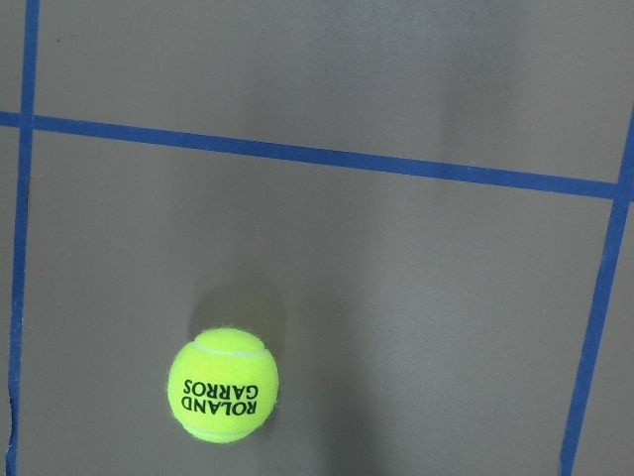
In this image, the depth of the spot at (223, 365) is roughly 10.6 inches.
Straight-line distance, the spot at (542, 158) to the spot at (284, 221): 6.7 inches.
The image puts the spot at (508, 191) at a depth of 11.5 inches.
